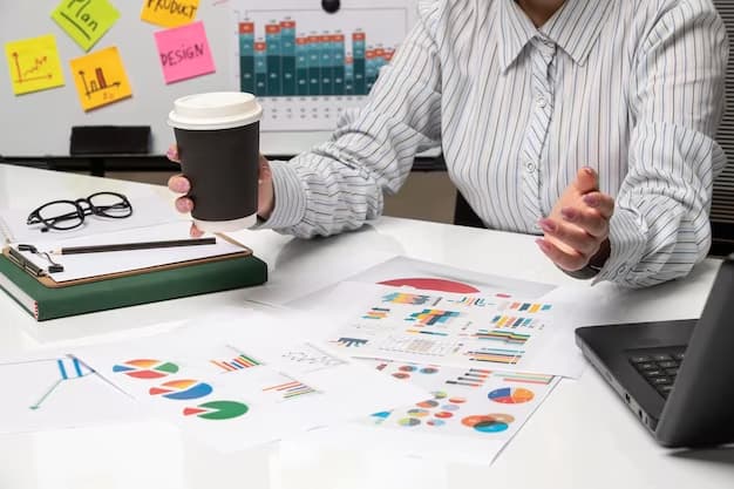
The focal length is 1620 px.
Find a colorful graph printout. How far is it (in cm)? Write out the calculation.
Position in the image: (452, 331)
Opposite edges: (311, 305), (578, 352)
Span in the image = √((578 − 311)² + (352 − 305)²) = 271 px
Physical span ≈ 22.8 cm
Depth = focal length × physical span ÷ span in the image = 1620 × 22.8 ÷ 271 = 136.3 cm
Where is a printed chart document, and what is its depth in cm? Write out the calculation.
Position in the image: (246, 378)
Opposite edges: (80, 357), (425, 394)
Span in the image = √((425 − 80)² + (394 − 357)²) = 347 px
Physical span ≈ 27.2 cm
Depth = focal length × physical span ÷ span in the image = 1620 × 27.2 ÷ 347 = 127.0 cm
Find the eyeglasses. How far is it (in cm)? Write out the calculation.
Position in the image: (80, 211)
Opposite edges: (27, 221), (129, 202)
Span in the image = √((129 − 27)² + (221 − 202)²) = 104 px
Physical span ≈ 10.9 cm
Depth = focal length × physical span ÷ span in the image = 1620 × 10.9 ÷ 104 = 169.8 cm
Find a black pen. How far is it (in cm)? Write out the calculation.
Position in the image: (134, 246)
Opposite edges: (51, 252), (216, 240)
Span in the image = √((216 − 51)² + (252 − 240)²) = 165 px
Physical span ≈ 15.7 cm
Depth = focal length × physical span ÷ span in the image = 1620 × 15.7 ÷ 165 = 154.1 cm
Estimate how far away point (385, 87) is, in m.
1.770
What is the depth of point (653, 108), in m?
1.571
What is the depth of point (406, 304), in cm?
142.7
